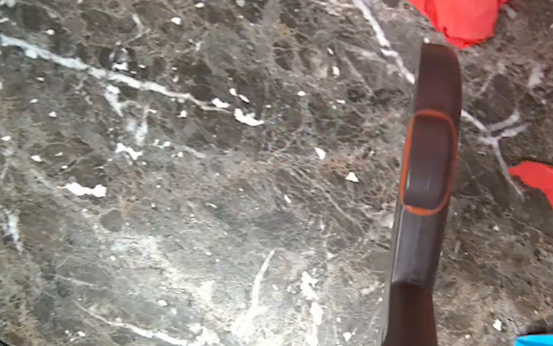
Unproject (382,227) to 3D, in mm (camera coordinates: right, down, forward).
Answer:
(78, 37, 324)

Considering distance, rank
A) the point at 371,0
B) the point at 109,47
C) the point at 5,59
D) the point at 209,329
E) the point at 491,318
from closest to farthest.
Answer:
the point at 491,318
the point at 371,0
the point at 209,329
the point at 109,47
the point at 5,59

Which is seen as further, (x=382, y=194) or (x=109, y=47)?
(x=109, y=47)

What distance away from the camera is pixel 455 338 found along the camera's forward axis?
0.302 meters

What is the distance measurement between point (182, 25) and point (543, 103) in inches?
10.33

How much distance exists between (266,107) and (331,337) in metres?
0.166

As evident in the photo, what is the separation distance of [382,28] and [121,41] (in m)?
0.190

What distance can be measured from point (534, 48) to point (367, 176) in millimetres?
143

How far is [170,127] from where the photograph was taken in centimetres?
38.0

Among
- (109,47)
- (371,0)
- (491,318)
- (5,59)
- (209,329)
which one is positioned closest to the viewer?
(491,318)

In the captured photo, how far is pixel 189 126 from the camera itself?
1.232 ft

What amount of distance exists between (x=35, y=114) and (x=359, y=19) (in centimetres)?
25.1

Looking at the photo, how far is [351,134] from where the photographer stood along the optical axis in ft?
1.102

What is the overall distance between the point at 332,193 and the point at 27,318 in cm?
26.3

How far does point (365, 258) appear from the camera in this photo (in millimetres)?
327

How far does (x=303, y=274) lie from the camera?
1.121ft

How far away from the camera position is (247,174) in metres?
0.360

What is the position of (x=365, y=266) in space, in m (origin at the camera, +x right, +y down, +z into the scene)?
(0.066, 0.064, 0.327)

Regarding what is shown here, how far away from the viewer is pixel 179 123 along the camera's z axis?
378 millimetres

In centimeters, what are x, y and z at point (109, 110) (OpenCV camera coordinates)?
(-11.4, -3.7, 39.6)

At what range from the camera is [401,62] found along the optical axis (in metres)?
0.327

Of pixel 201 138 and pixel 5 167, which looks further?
pixel 5 167

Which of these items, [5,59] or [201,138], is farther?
[5,59]
